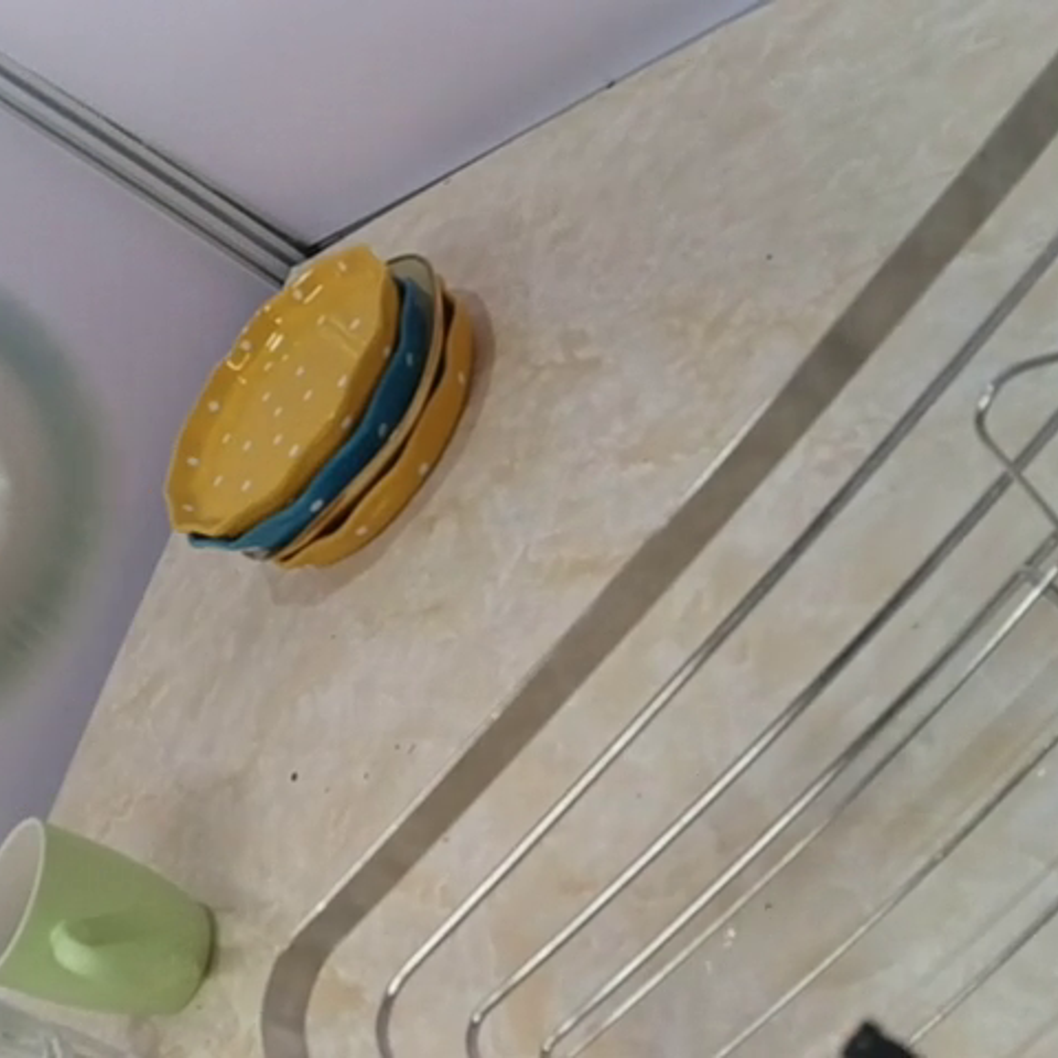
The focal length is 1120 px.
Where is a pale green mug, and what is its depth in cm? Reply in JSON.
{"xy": [76, 924], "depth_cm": 48.4}
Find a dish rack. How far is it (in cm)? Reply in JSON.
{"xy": [942, 990], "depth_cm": 24.9}
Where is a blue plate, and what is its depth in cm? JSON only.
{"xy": [397, 384], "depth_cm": 57.3}
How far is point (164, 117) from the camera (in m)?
0.893
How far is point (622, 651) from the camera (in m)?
0.406
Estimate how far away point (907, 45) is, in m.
0.430
